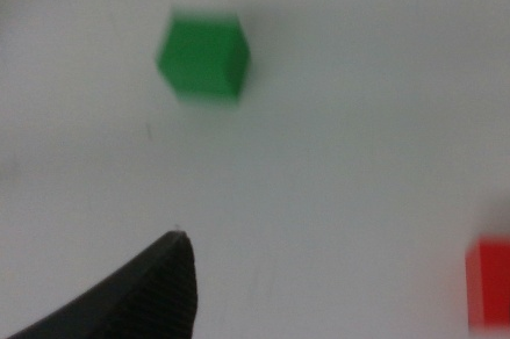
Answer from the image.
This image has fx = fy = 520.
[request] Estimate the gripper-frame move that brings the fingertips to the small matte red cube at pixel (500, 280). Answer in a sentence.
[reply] My fingers reach the small matte red cube at pixel (500, 280) once I move 9.0 cm to the right, 10.3 cm down and 14.5 cm forward.
